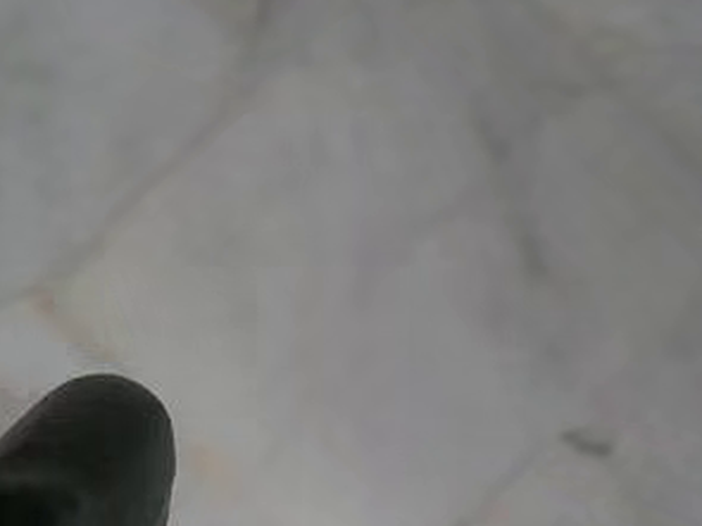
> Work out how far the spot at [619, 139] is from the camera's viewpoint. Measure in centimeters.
Approximately 63.5 cm.
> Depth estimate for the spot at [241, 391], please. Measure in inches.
Approximately 25.4 in.
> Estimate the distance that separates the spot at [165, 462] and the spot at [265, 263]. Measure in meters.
Approximately 0.555 m.
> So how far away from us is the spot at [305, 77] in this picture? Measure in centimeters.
Approximately 66.5 cm.
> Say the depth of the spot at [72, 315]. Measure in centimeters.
Approximately 66.3 cm.
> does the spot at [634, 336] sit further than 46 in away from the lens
Nope.
